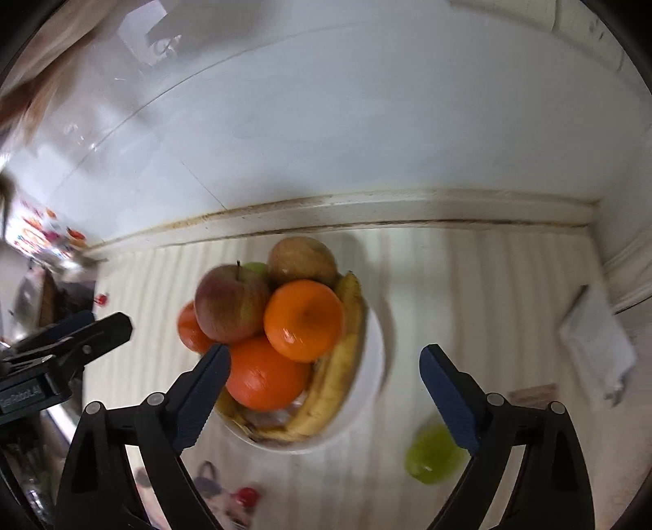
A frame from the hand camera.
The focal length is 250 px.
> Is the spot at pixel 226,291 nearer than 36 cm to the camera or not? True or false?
True
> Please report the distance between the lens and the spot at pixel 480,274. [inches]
9.9 in
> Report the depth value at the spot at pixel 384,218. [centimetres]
29.8 cm
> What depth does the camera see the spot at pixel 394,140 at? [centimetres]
20.1 cm
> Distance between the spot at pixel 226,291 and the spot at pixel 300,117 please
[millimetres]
156 mm
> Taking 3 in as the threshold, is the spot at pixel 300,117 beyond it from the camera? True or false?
True
